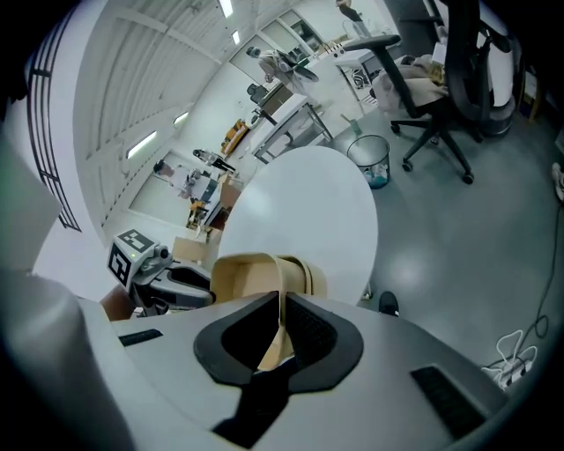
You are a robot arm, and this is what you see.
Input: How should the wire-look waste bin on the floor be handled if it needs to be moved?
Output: Grip it by the rim and keep it upright so nothing inside spills out.
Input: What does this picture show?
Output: It shows a wide-angle view from a gripper at a white table with tan containers in a workshop-like room.
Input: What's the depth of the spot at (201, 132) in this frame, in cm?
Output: Roughly 418.8 cm.
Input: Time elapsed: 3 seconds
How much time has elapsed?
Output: 3 seconds have elapsed.
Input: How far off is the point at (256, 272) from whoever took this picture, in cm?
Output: Roughly 18.5 cm.
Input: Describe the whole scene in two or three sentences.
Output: A fisheye view shows a bright indoor workspace with a grey floor, seen at a tilt. A white round-edged table holds tan, open containers, with gripper fingers in front of them. Behind it are a waste bin, an office chair, and work tables with equipment.
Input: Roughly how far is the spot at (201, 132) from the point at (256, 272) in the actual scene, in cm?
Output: Roughly 647.8 cm.
